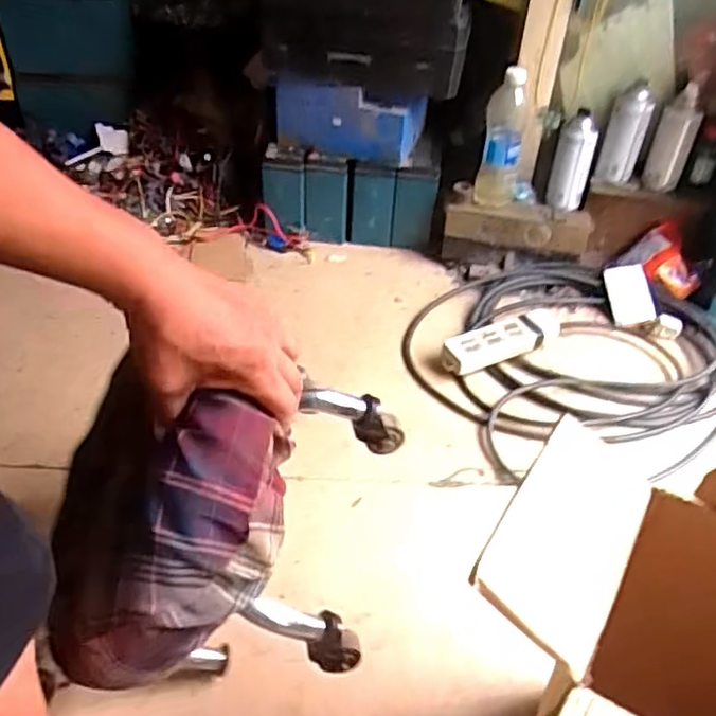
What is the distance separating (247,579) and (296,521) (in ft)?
1.19

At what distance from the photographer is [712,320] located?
3.891ft

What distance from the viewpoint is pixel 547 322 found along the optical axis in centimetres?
117.4

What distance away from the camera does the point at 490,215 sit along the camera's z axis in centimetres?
123.0

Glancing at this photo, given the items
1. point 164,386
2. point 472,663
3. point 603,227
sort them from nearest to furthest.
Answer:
point 164,386
point 472,663
point 603,227

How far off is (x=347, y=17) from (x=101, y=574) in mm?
897

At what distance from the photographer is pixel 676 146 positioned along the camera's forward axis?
1180 mm

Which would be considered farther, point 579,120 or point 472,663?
point 579,120

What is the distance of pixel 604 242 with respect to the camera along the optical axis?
128.7cm

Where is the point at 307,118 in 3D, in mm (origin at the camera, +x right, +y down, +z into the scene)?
(-86, -411, 1201)

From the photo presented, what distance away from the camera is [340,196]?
127.3 cm

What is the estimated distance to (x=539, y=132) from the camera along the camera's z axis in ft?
3.91

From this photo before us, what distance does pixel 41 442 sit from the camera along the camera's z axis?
948 mm

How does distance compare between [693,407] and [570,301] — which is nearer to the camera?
[693,407]

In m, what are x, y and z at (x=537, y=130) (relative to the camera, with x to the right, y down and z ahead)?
(0.305, -0.386, 1.193)

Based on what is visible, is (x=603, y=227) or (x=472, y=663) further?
(x=603, y=227)

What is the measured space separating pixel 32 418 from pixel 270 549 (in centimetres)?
62.1

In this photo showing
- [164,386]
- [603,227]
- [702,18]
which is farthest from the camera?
[603,227]

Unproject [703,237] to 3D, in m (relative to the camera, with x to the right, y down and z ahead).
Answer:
(0.616, -0.214, 1.250)

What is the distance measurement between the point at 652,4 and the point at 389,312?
641mm

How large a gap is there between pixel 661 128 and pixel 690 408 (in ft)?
1.56

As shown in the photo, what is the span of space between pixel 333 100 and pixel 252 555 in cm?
88.3

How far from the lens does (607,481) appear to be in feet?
3.26
